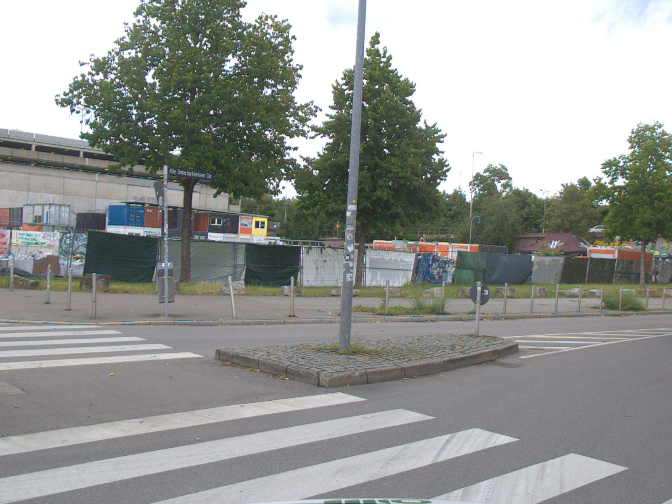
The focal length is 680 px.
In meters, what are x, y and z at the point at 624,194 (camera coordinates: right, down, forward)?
(18.54, -3.55, 43.42)

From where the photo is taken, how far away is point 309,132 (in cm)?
2567

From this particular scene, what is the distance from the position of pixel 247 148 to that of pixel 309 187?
5.13 m

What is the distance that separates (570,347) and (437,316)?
217 inches

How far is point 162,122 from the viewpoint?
2121 centimetres

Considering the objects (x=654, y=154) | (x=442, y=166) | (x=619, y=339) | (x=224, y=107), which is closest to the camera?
(x=619, y=339)

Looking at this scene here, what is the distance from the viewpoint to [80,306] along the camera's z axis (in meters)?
16.3

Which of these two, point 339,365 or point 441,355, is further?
point 441,355

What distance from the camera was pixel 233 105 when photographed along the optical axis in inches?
830

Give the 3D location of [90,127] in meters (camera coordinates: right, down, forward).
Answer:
(-7.60, -3.68, 21.05)

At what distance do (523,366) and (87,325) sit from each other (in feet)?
27.9

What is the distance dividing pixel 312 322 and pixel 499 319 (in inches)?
264

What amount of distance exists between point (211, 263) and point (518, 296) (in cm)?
1410

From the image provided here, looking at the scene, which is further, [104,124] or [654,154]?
[654,154]

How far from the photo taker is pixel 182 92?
22.1 meters

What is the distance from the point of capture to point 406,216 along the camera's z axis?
28231 mm

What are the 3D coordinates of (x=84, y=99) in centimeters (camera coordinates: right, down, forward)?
(-769, -445, 2080)

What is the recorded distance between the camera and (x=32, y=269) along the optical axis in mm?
27219

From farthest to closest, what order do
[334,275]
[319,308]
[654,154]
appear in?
[654,154]
[334,275]
[319,308]

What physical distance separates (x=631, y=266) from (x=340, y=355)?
4658 centimetres

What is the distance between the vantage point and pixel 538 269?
141ft

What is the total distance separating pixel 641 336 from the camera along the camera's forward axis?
1652cm

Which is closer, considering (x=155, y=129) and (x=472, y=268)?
(x=155, y=129)
